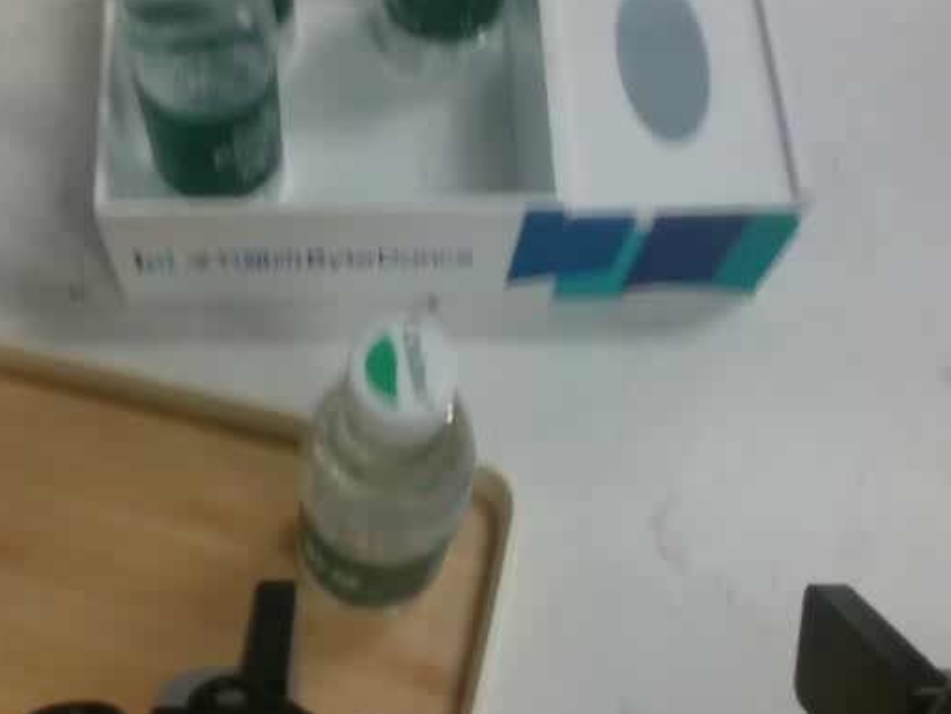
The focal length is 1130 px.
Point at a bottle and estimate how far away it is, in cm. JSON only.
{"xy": [389, 477], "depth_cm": 36.3}
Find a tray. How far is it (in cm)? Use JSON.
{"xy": [0, 544], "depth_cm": 47.1}
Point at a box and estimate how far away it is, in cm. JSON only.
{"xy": [652, 150], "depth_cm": 47.0}
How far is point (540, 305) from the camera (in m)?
0.52
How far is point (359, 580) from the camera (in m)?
0.42
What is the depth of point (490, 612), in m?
0.46
